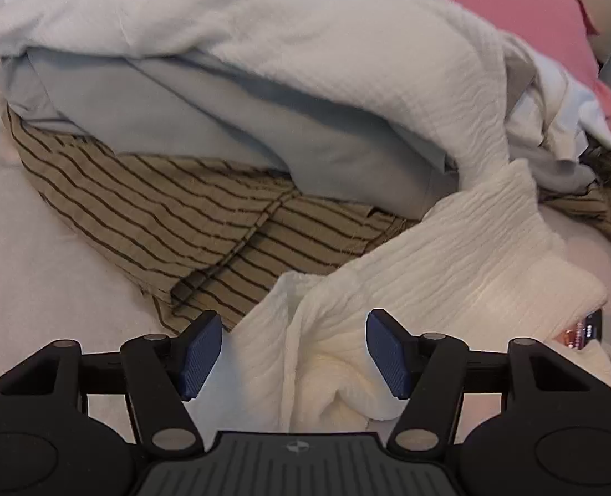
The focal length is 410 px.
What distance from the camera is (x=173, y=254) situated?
0.23m

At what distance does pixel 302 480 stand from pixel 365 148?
23.4 centimetres

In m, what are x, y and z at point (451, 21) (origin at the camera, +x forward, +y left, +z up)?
(0.252, -0.105, 0.160)

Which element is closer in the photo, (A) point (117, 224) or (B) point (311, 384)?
(B) point (311, 384)

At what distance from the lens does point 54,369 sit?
8.3 cm

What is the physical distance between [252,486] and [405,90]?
0.713ft

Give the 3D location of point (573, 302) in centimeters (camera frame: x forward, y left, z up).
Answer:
(24.1, -18.3, -4.0)

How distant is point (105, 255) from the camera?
0.758 feet

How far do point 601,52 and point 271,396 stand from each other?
0.85 metres

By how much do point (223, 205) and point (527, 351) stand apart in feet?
0.68

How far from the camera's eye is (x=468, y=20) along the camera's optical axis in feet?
0.83

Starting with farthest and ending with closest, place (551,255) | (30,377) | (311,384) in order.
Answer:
(551,255)
(311,384)
(30,377)

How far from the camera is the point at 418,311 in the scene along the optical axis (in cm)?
21.6

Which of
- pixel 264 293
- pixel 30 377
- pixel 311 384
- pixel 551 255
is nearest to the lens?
pixel 30 377

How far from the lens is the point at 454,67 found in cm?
22.3

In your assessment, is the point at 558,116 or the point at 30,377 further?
the point at 558,116

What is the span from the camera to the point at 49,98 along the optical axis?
0.953 feet

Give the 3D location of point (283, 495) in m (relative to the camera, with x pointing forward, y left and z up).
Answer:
(0.051, 0.003, -0.035)

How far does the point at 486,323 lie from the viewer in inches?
9.15

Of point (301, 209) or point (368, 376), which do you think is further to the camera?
point (301, 209)

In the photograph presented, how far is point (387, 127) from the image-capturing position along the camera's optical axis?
25.9 centimetres

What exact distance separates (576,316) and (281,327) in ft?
0.66

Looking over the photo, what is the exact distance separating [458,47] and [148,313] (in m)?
0.25
